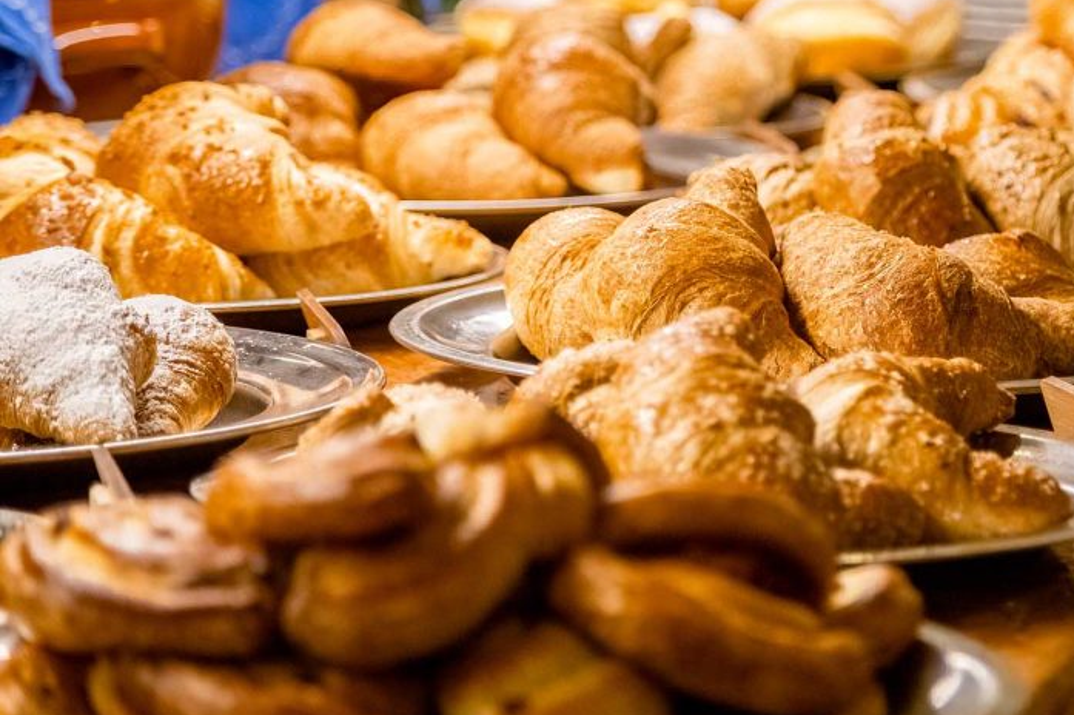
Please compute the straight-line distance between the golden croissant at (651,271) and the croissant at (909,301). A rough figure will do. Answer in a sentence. The distance separating the golden croissant at (651,271) and the croissant at (909,301) is roughly 0.1 metres.
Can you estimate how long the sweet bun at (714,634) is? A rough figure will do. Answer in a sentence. End to end, the sweet bun at (714,634) spans about 0.1 metres.
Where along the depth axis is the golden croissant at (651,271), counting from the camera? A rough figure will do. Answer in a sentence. The depth of the golden croissant at (651,271) is 1.3 metres.
